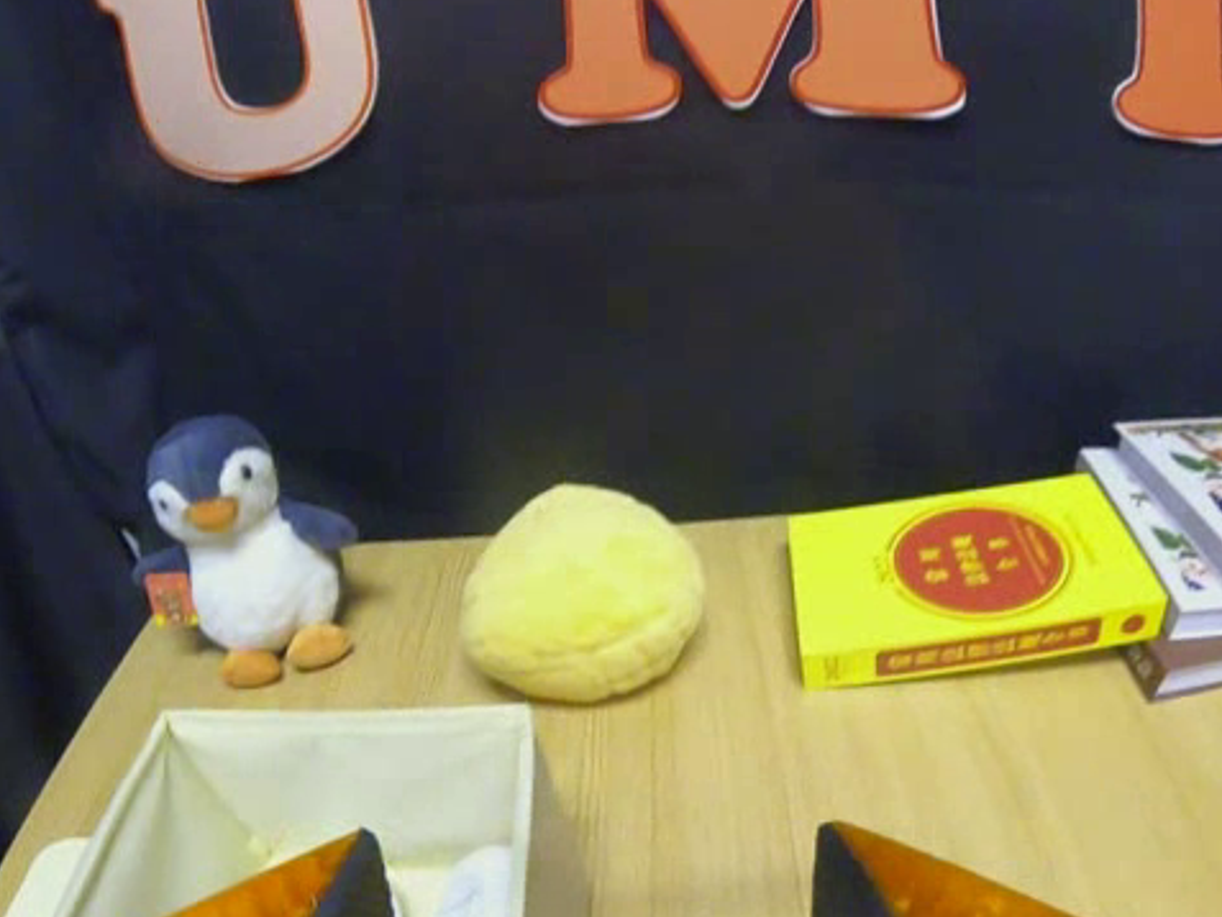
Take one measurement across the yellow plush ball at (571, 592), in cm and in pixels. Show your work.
Physical span: about 15.0 cm
Opposite edges: (485, 549), (682, 648)
Span in pixels = sqrt((682 - 485)^2 + (648 - 549)^2) = 220 px
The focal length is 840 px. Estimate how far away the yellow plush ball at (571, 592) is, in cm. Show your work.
Distance = focal length * physical span / span in pixels = 840 * 15.0 / 220 = 57.3 cm
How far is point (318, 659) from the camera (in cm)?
61.0
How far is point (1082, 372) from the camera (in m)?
0.702
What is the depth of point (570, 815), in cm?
47.8
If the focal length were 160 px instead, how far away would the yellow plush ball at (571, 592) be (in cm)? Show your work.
Distance = focal length * physical span / span in pixels = 160 * 15.0 / 220 = 10.9 cm
